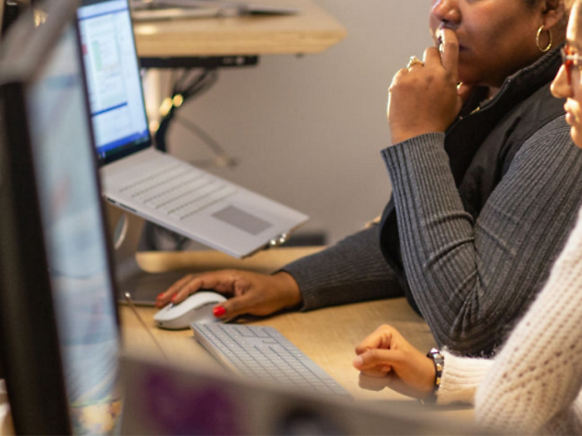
What's the span of the white computer mouse along its longest direction? Tell me briefly. Maybe 0.11 m.
Depth of the white computer mouse from the viewer? Tell me briefly. Looks like 2.37 m.
